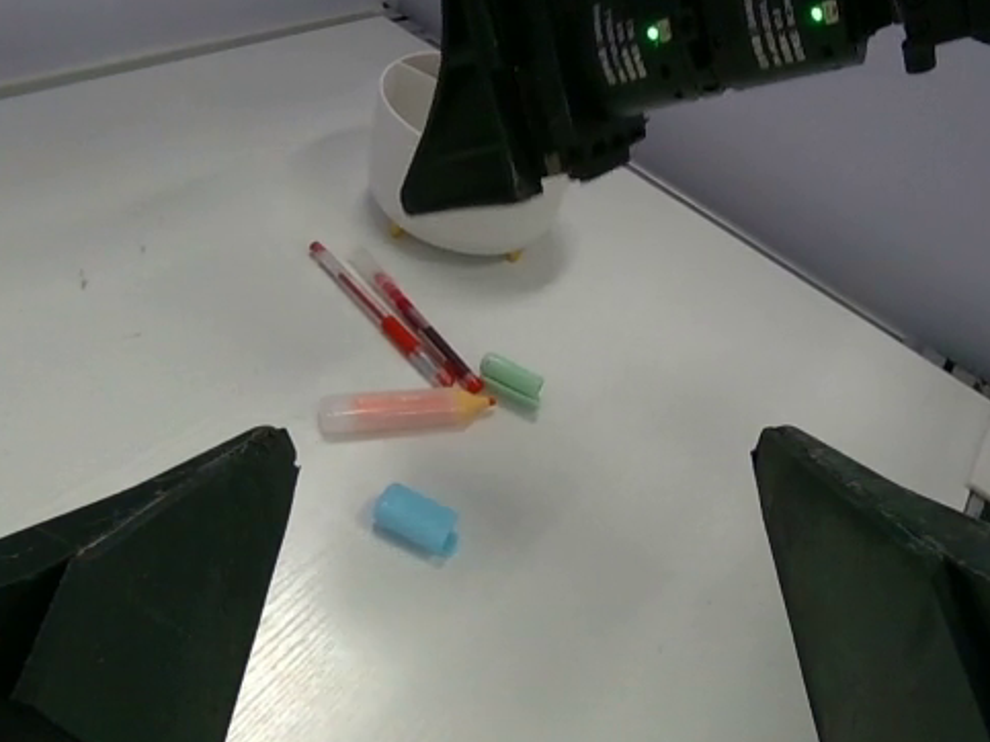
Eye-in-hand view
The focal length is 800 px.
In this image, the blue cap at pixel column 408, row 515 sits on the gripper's left.
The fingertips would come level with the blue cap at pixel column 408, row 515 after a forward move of 11.1 cm.
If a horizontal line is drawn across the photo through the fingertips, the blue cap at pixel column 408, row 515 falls below it.
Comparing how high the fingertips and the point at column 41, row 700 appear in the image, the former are higher.
